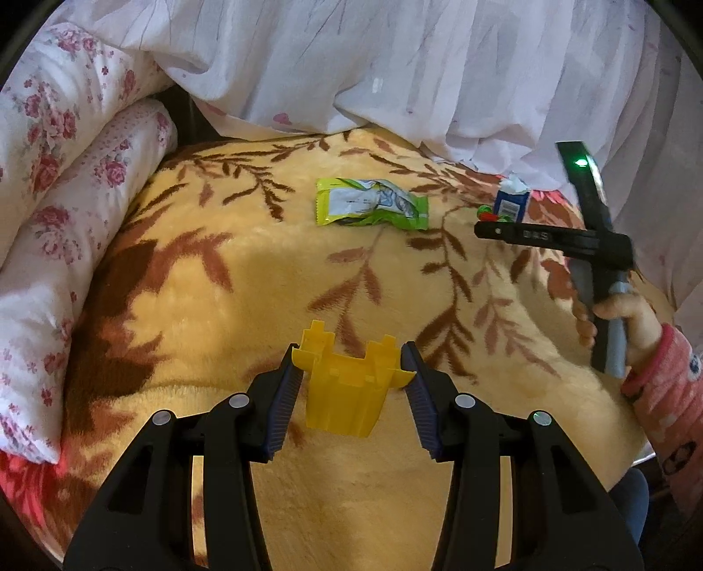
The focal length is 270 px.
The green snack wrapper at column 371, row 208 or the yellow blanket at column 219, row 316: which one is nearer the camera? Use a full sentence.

Between the green snack wrapper at column 371, row 208 and the yellow blanket at column 219, row 316, the one that comes first in depth is the yellow blanket.

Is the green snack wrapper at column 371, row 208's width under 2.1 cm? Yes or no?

no

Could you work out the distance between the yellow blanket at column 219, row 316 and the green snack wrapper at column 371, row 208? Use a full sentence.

Measured in 3D, the distance from the yellow blanket at column 219, row 316 to the green snack wrapper at column 371, row 208 is 0.184 m.

